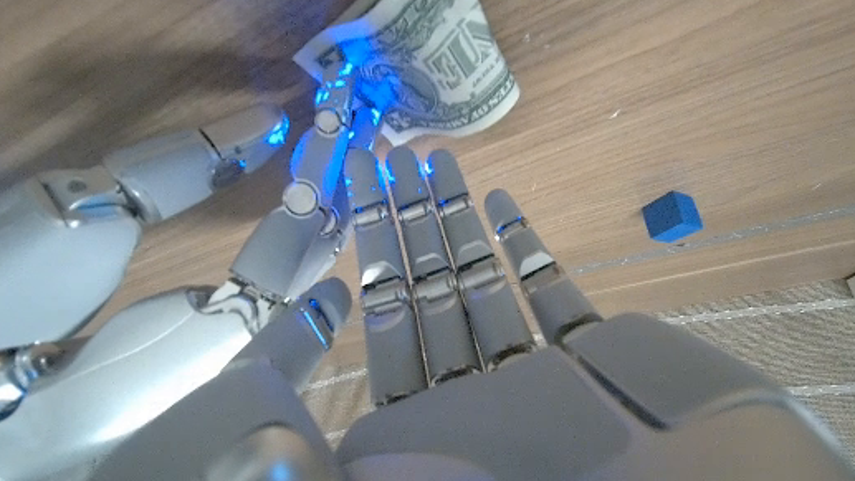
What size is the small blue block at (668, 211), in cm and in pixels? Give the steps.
True size ≈ 3.4 cm
Opposite edges: (661, 195), (681, 239)
Size in the image = √((681 - 661)² + (239 - 195)²) = 48 px
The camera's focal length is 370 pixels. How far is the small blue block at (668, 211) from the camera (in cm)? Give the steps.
Depth = focal length · true size / size in the image = 370 · 3.4 / 48 = 26.2 cm
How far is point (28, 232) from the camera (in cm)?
10.4
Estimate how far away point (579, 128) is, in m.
0.204
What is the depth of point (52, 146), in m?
0.187
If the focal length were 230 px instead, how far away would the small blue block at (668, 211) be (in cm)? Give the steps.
Depth = focal length · true size / size in the image = 230 · 3.4 / 48 = 16.3 cm
